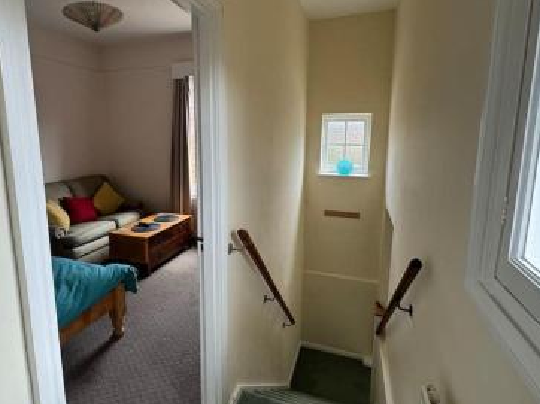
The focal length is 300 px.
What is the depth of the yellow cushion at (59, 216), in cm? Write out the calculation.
Edges: (57, 201), (57, 227)
Real span ~ 30.4 cm
Span in pixels = 227 - 201 = 26 px
Distance from the camera = focal length * real span / span in pixels = 300 * 30.4 / 26 = 350.8 cm
